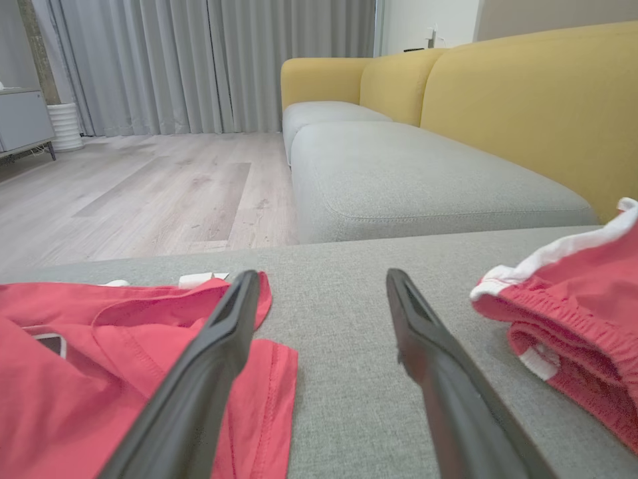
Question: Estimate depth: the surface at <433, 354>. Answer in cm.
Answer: 7.3cm.

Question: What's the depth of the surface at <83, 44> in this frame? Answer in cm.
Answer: 294.1cm.

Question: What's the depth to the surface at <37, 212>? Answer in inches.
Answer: 57.4in.

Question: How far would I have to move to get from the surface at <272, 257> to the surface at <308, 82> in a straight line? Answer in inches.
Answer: 99.9in.

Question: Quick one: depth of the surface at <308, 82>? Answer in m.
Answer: 2.567m.

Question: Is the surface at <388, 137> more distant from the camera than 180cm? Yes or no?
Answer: No.

